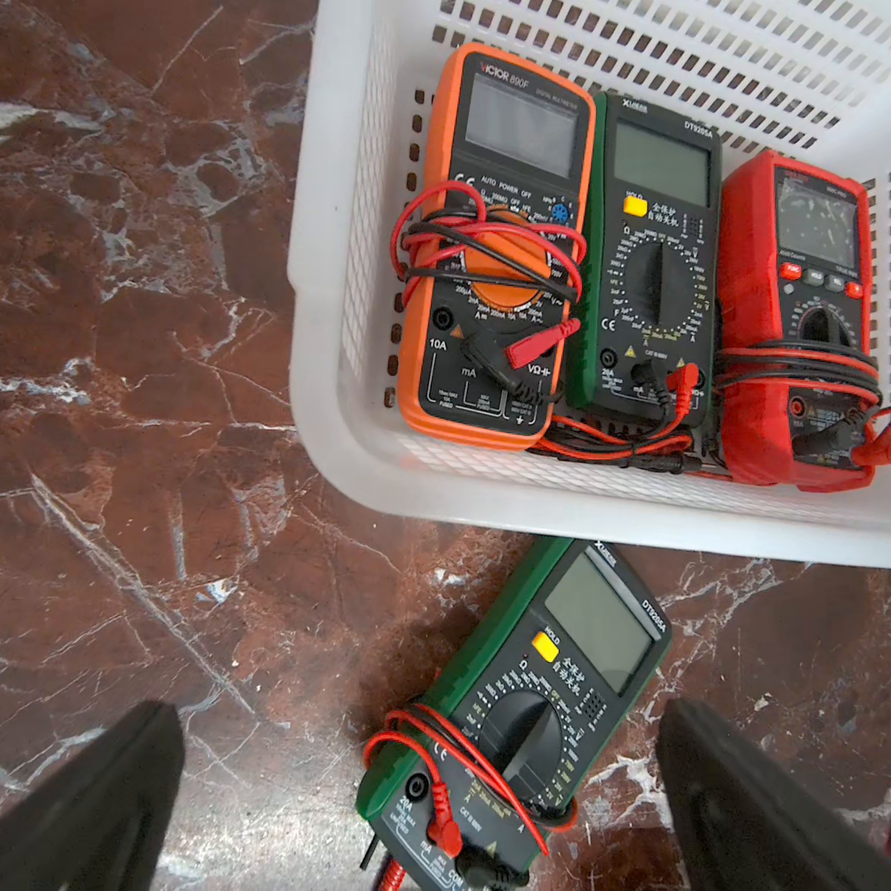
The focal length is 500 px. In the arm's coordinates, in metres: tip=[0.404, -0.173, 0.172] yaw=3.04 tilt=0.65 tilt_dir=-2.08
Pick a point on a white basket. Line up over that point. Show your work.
White basket: pixel (673, 524)
Where the gripper would land: (326, 592)
Error right in the image ≈ 0.111 m
Error up in the image ≈ 0.032 m
Image right, in the arm's axes = (cos(yaw), sin(yaw)) = (cos(3.04), sin(3.04)) = (-0.995, 0.101)
Image up, in the arm's axes = (-sin(yaw), cos(yaw)) = (-0.101, -0.995)
Move = error right × image right + error up × image up = 0.111 × (-0.995, 0.101) + 0.032 × (-0.101, -0.995) = (-0.114, -0.021) m
Target = tip + move = (0.404, -0.173) + (-0.114, -0.021) = (0.290, -0.194) m
Length of the move = √((-0.114)² + (-0.021)²) = 0.116 m
Lined up before moving (within 0.02 m)? 0.116 ≥ 0.02, so no
